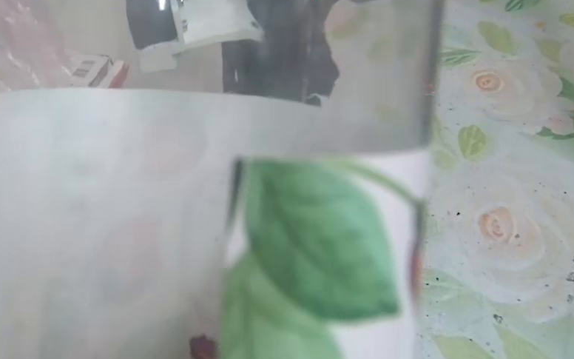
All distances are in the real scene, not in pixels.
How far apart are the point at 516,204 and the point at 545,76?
0.148m

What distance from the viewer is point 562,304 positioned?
0.410 m

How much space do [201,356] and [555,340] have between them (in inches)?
15.57

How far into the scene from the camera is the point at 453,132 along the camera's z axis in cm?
50.2

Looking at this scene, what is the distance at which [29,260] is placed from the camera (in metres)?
0.050

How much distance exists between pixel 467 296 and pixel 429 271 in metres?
0.028

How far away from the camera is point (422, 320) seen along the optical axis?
0.404 m

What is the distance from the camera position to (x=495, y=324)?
40.2cm

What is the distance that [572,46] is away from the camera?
0.555 m

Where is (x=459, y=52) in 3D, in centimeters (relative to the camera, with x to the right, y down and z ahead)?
(17.1, -12.7, 56.2)

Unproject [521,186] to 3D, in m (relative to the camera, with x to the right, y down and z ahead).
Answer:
(0.180, 0.001, 0.466)

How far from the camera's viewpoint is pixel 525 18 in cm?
58.5

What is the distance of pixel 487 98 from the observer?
52.4 centimetres

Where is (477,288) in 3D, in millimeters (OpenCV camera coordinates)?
(129, 69, 417)

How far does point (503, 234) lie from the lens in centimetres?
44.1
